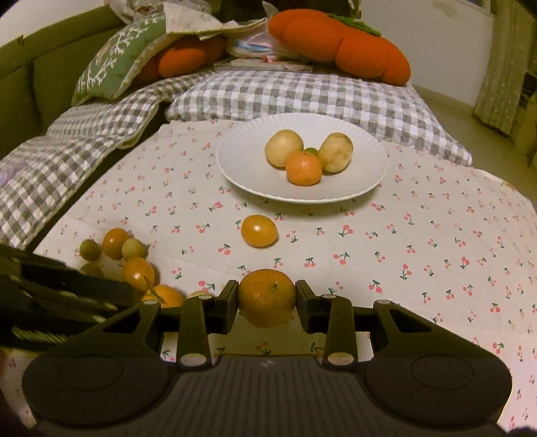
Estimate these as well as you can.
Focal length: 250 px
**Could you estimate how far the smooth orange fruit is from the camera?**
0.233 metres

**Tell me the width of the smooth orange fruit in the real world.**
0.033 metres

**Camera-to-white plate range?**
0.272 metres

